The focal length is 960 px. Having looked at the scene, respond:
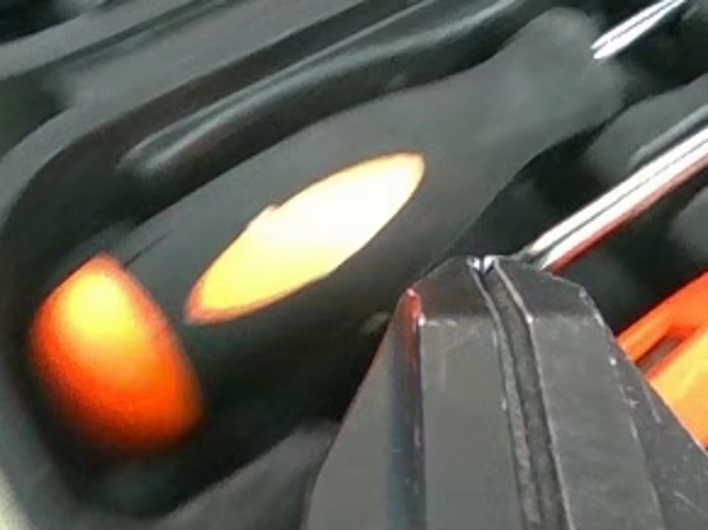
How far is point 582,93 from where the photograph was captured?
12.8 centimetres

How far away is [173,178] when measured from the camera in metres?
0.12

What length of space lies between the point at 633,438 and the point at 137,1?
3.43 inches

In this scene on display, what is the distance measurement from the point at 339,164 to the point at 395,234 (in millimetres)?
11

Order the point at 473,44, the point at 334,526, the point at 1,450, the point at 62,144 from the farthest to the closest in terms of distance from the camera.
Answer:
the point at 473,44
the point at 62,144
the point at 1,450
the point at 334,526

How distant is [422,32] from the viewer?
13.3 cm

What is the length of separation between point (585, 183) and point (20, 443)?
0.08 meters

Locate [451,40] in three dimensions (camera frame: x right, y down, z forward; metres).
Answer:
(0.014, -0.032, 0.134)

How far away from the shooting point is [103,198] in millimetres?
114

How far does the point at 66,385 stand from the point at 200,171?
33 mm

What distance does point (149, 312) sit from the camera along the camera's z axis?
0.10 m

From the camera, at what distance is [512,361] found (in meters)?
0.07

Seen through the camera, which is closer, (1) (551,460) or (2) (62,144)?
(1) (551,460)

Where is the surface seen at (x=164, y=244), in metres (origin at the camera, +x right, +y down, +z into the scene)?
(-0.020, -0.002, 0.103)

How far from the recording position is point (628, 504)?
0.06 meters

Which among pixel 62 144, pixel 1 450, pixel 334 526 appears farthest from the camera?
pixel 62 144

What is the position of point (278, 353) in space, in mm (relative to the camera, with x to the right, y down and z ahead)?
(-8, 10, 104)

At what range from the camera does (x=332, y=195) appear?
0.354ft

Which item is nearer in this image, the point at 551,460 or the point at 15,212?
the point at 551,460

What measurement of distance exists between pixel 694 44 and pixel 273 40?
0.219ft

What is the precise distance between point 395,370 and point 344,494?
0.02 meters

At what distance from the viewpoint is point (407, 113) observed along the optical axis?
11.8cm

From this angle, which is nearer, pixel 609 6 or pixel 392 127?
pixel 392 127
